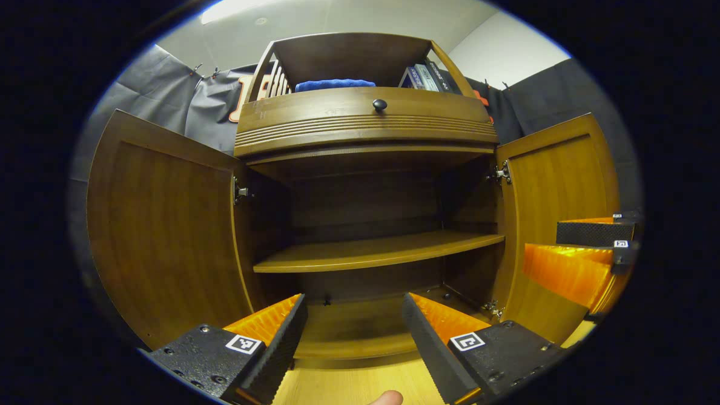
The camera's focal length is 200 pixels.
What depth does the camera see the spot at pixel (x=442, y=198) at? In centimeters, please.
62.6 cm
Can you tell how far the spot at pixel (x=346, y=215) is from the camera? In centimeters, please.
63.4 cm
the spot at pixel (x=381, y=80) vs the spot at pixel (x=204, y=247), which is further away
the spot at pixel (x=381, y=80)
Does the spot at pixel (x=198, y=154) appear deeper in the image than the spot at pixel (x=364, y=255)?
no
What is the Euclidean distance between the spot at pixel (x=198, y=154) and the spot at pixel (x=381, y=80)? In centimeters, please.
79.7 cm
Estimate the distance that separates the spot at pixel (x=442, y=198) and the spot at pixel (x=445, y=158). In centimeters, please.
25.9 cm
